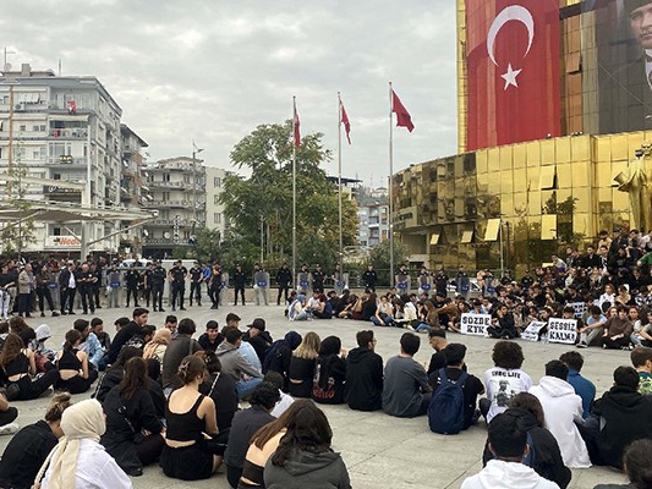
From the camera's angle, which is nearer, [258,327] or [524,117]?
[258,327]

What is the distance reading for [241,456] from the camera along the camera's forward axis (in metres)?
5.68

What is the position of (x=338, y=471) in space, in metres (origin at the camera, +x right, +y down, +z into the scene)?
(0.08, 1.50, 4.36)

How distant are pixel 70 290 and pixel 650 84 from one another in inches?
1410

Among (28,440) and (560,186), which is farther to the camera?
(560,186)

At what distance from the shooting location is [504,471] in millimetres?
4126

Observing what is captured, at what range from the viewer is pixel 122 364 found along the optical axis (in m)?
7.75

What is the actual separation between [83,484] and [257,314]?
63.1ft

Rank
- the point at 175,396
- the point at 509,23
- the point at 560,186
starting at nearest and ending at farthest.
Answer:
the point at 175,396 < the point at 560,186 < the point at 509,23

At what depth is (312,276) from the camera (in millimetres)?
27983

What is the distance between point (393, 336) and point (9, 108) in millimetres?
59858

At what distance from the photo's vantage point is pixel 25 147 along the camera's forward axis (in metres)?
65.0

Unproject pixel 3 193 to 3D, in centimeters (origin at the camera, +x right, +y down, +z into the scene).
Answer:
(-2973, -467, 5907)

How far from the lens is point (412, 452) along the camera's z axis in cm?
730

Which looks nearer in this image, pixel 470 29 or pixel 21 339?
pixel 21 339

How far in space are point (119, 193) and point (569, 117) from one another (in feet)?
171

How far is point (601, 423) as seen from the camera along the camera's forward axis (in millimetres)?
6895

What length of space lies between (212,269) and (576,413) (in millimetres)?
19717

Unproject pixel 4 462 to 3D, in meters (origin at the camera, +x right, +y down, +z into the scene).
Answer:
(-2.62, 1.78, 5.23)

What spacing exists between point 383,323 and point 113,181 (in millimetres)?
60409

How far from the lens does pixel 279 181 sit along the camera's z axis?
47696mm

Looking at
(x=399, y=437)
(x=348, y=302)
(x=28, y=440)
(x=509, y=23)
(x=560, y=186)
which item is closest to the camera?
(x=28, y=440)

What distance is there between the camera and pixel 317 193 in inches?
1906
